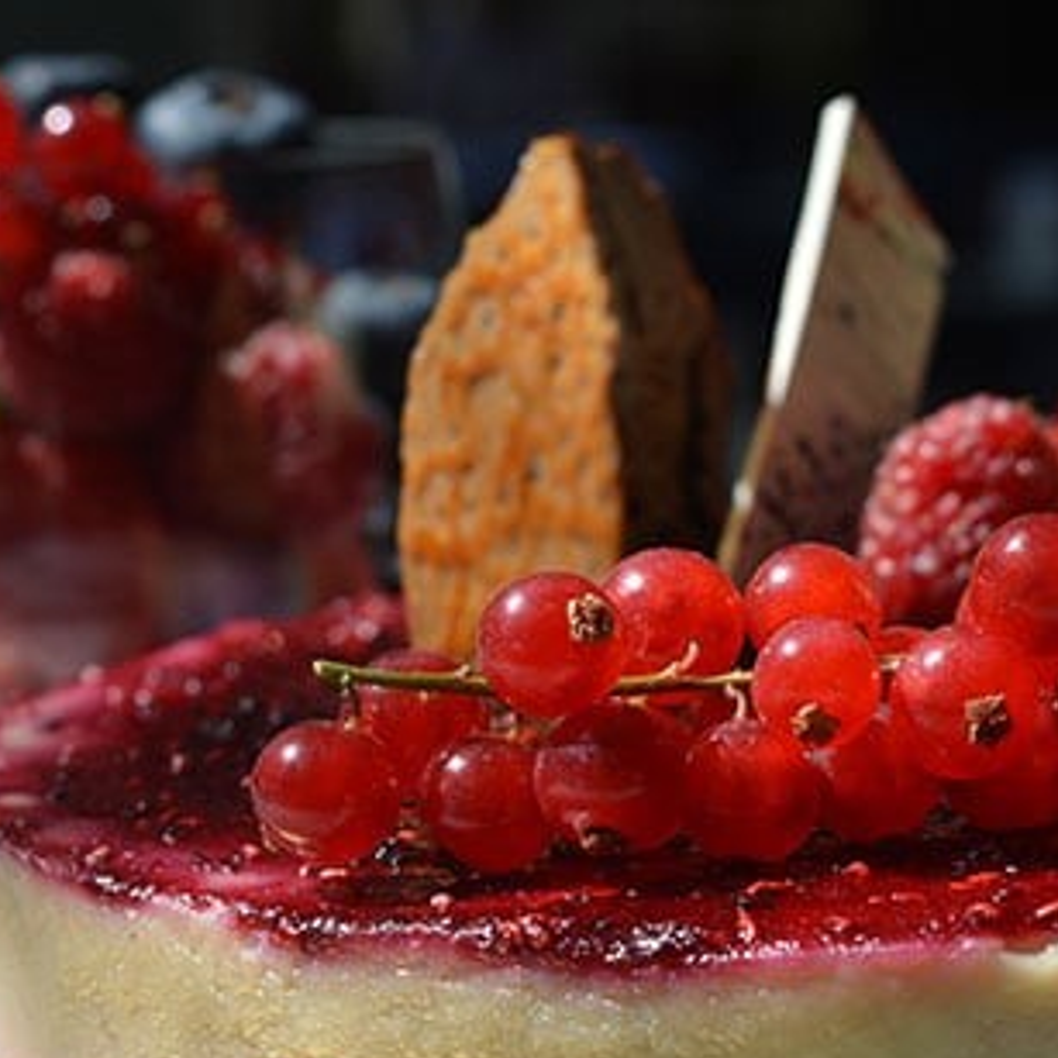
[request] ok so the golden baked crust at (x=556, y=391) and the red currant cluster at (x=977, y=690), which one is further away from the camera in this shot
Reply in plain English.
[reply] The golden baked crust sits farther back.
[request] Give me the longest visible dimension of the golden baked crust at (x=556, y=391). In inches, please. Reply in plain English.
[reply] Around 1.6 inches, longest side.
[request] Give me the width of the golden baked crust at (x=556, y=391), please. In inches, please. Reply in plain English.
[reply] I'd say 1.0 inches.
[request] Give me the range from the camera to the currant stem at (x=480, y=684). In inches, please. Reply in plain English.
[reply] Approximately 12.5 inches.
